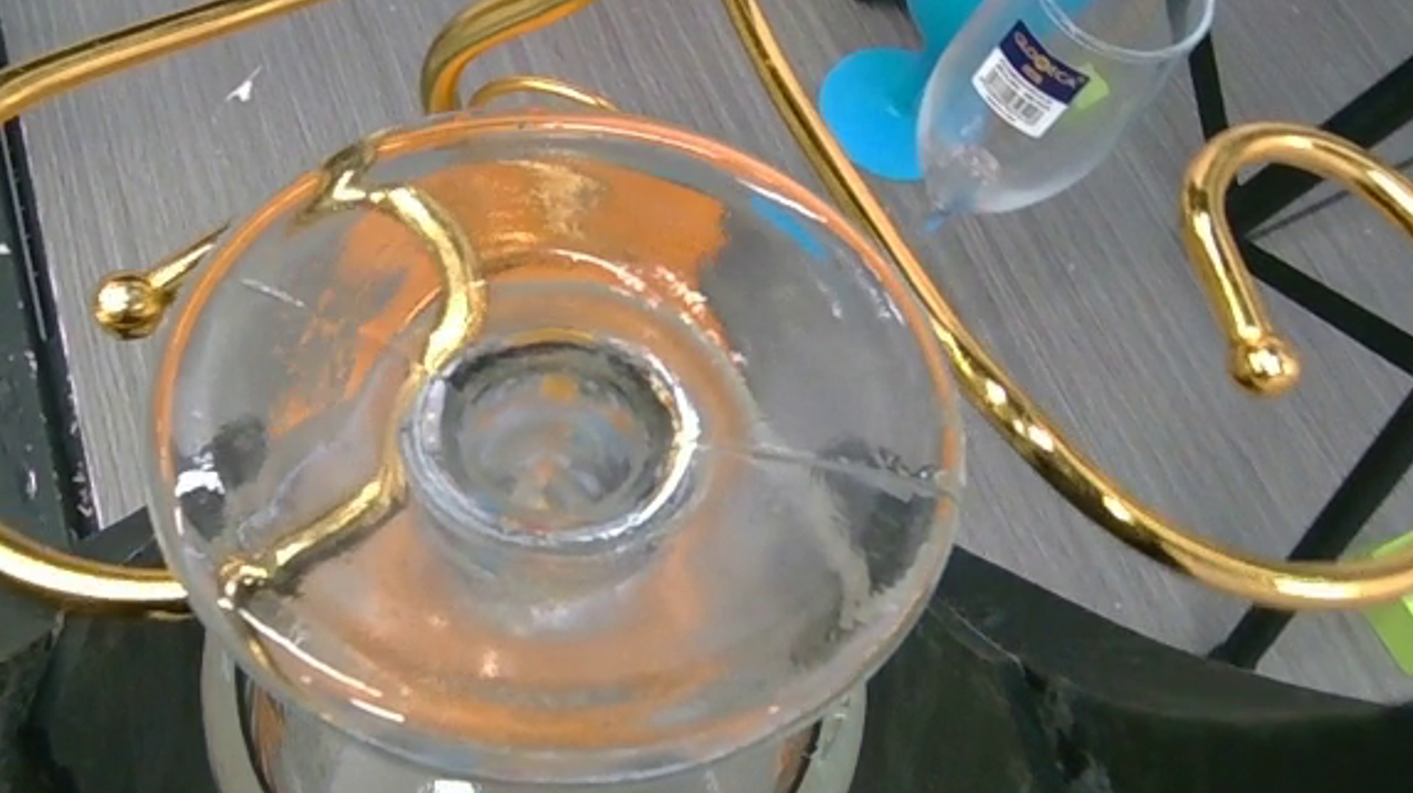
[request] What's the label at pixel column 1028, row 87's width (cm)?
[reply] 2.5
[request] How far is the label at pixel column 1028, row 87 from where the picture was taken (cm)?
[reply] 28.7
